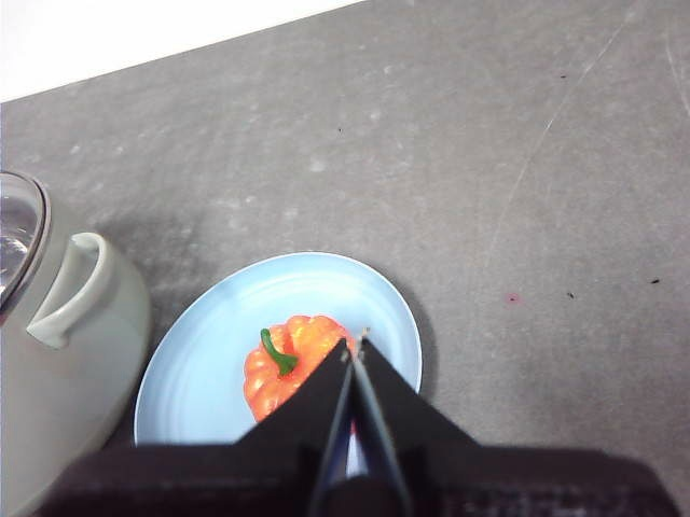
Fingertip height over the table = 18.3 centimeters
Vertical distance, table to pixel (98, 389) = 5.5 centimeters
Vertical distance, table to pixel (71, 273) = 11.4 centimeters
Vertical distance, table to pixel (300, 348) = 5.6 centimeters
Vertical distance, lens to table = 30.0 centimeters
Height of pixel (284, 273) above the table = 1.6 centimeters
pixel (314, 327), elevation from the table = 5.7 centimeters
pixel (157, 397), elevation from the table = 1.7 centimeters
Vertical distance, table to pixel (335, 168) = 0.0 centimeters
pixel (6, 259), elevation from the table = 7.4 centimeters
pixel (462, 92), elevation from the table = 0.0 centimeters
